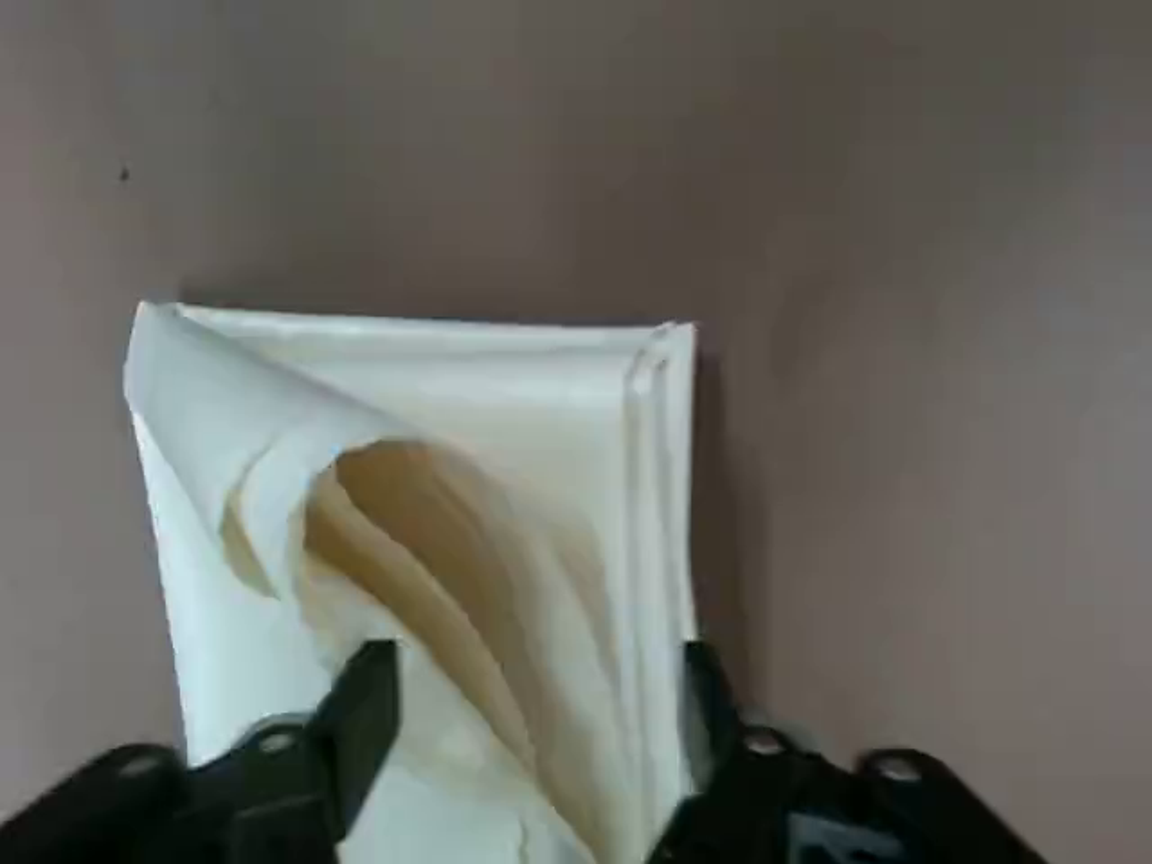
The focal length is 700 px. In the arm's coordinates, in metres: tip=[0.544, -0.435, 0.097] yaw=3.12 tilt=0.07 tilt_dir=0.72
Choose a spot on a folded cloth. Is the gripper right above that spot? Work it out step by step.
Folded cloth: pixel (542, 369)
Where the gripper would land: (568, 560)
Error right in the image ≈ -0.007 m
Error up in the image ≈ 0.062 m
Image right, in the arm's axes = (cos(yaw), sin(yaw)) = (cos(3.12), sin(3.12)) = (-1.000, 0.022)
Image up, in the arm's axes = (-sin(yaw), cos(yaw)) = (-0.022, -1.000)
Move = error right × image right + error up × image up = -0.007 × (-1.000, 0.022) + 0.062 × (-0.022, -1.000) = (0.006, -0.062) m
Target = tip + move = (0.544, -0.435) + (0.006, -0.062) = (0.550, -0.497) m
Distance to move = √(0.006² + (-0.062)²) = 0.062 m
Lined up (within 0.02 m)? 0.062 ≥ 0.02, so no
